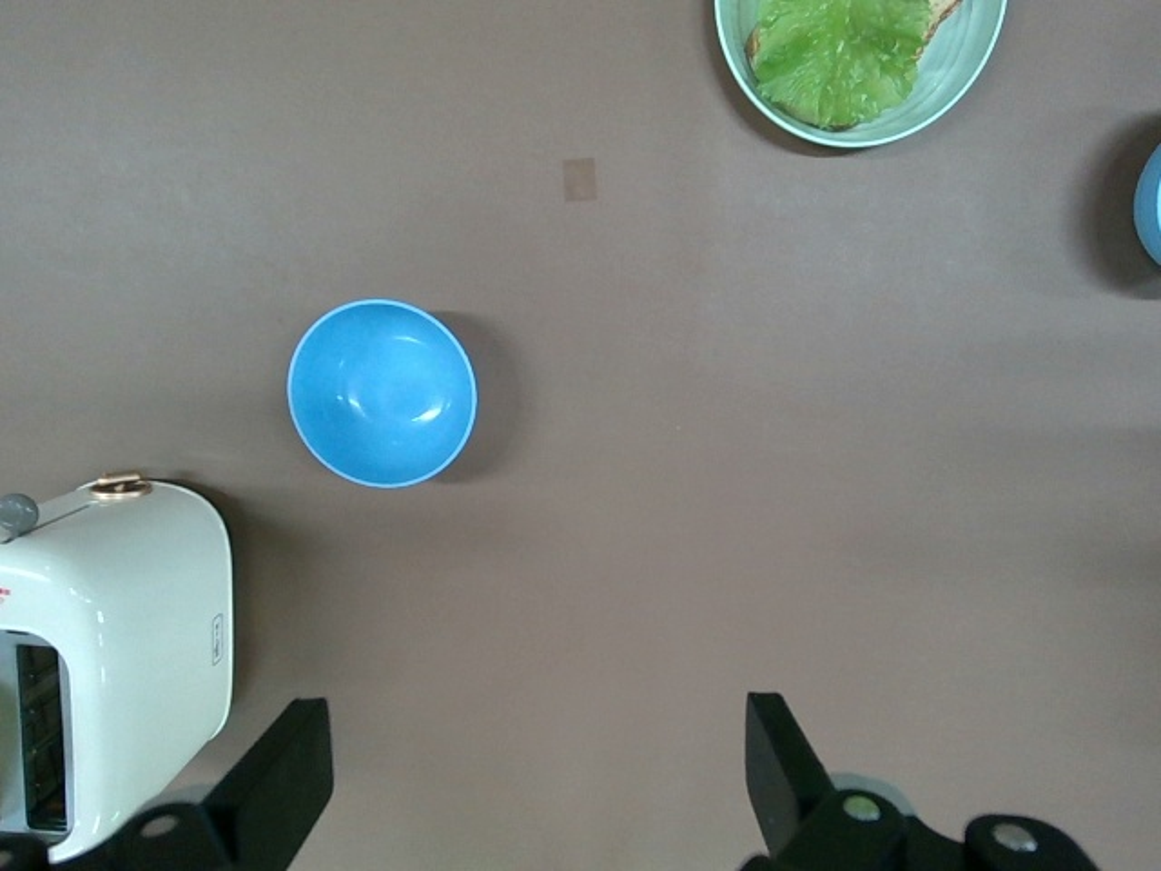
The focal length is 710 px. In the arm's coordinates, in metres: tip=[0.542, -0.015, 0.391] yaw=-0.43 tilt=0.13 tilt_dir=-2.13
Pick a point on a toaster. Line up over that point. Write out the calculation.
Toaster: at (115, 567)
Going straight down, the gripper lands at: (581, 413)
Error right in the picture ≈ -0.298 m
Error up in the picture ≈ -0.073 m
Picture right, in the arm's axes = (cos(yaw), sin(yaw)) = (cos(-0.43), sin(-0.43)) = (0.909, -0.417)
Picture up, in the arm's axes = (-sin(yaw), cos(yaw)) = (0.417, 0.909)
Move = error right · picture right + error up · picture up = -0.298 · (0.909, -0.417) + (-0.073) · (0.417, 0.909) = (-0.301, 0.058) m
New position = tip + move = (0.542, -0.015) + (-0.301, 0.058) = (0.241, 0.043) m
Length of the move = √((-0.301)² + 0.058²) = 0.307 m
Lined up before the move (within 0.02 m)? 0.307 ≥ 0.02, so no
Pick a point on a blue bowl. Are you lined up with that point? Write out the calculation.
Blue bowl: at (381, 385)
Going straight down, the gripper lands at: (581, 413)
Error right in the picture ≈ -0.155 m
Error up in the picture ≈ 0.026 m
Picture right, in the arm's axes = (cos(yaw), sin(yaw)) = (cos(-0.43), sin(-0.43)) = (0.909, -0.417)
Picture up, in the arm's axes = (-sin(yaw), cos(yaw)) = (0.417, 0.909)
Move = error right · picture right + error up · picture up = -0.155 · (0.909, -0.417) + 0.026 · (0.417, 0.909) = (-0.130, 0.088) m
New position = tip + move = (0.542, -0.015) + (-0.130, 0.088) = (0.412, 0.073) m
Length of the move = √((-0.130)² + 0.088²) = 0.157 m
Lined up (within 0.02 m)? 0.157 ≥ 0.02, so no
